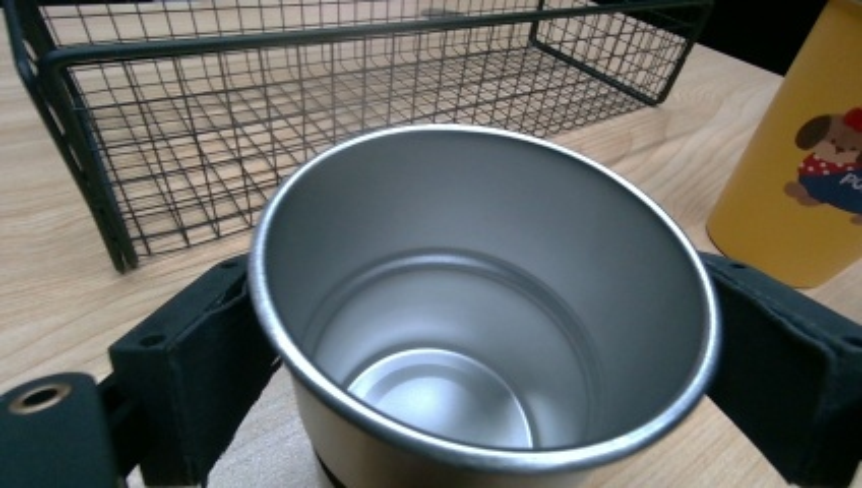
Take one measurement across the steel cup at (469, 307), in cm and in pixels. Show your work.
Actual size ≈ 6.6 cm
Edge pixels: (255, 307), (718, 307)
Apparent size = 718 - 255 = 463 px
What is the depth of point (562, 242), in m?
0.110
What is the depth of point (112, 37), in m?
0.317
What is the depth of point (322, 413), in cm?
5.0
